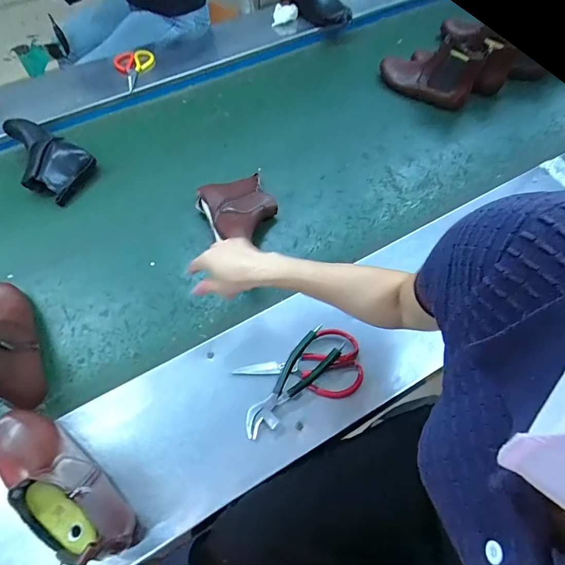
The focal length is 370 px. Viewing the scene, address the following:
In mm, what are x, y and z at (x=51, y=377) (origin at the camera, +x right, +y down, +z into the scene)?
(-391, 161, 629)

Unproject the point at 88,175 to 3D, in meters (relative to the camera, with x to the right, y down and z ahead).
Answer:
(-0.451, -0.250, 0.864)

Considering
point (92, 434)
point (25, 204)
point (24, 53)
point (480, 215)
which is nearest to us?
point (480, 215)

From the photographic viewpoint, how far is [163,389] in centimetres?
57.6

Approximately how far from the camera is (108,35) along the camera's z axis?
3.888 feet

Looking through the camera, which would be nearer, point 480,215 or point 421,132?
point 480,215

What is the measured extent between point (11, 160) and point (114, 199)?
0.802ft

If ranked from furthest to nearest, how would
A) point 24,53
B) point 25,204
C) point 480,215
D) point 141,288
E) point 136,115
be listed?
point 24,53, point 136,115, point 25,204, point 141,288, point 480,215

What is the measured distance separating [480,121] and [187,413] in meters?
0.93

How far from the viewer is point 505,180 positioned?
780 millimetres

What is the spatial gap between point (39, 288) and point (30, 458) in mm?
356

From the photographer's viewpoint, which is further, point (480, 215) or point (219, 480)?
point (219, 480)

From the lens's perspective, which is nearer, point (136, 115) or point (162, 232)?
point (162, 232)

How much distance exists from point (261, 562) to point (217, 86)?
3.633 feet

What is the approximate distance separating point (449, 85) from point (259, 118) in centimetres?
55.4

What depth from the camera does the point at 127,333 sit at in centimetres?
67.1

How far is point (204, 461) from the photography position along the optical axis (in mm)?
532

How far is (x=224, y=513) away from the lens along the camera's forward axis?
486 mm

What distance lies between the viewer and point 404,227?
2.439ft

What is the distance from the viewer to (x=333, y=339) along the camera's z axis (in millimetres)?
612

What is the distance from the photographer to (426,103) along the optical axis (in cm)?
100.1

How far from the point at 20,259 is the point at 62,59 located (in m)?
0.92

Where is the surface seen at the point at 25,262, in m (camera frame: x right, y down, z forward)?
(-0.522, -0.041, 0.757)
